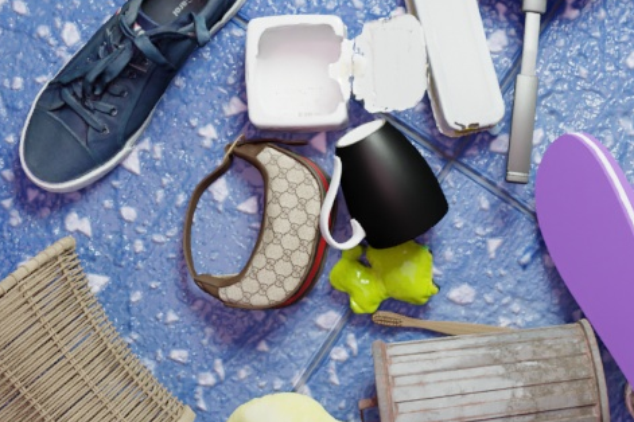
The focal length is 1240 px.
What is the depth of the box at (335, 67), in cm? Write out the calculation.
Edge pixels: (245, 73), (427, 72)
True span ≈ 16.9 cm
Span in pixels = √((427 − 245)² + (73 − 72)²) = 182 px
Distance from the camera = focal length × true span / span in pixels = 1240 × 16.9 / 182 = 115.1 cm
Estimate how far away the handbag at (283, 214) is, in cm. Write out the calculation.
Edge pixels: (254, 140), (254, 310)
True span ≈ 15.9 cm
Span in pixels = 310 − 140 = 170 px
Distance from the camera = focal length × true span / span in pixels = 1240 × 15.9 / 170 = 116.0 cm
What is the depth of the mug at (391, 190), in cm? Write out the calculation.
Edge pixels: (379, 116), (379, 249)
True span ≈ 12.1 cm
Span in pixels = 249 − 116 = 133 px
Distance from the camera = focal length × true span / span in pixels = 1240 × 12.1 / 133 = 112.8 cm
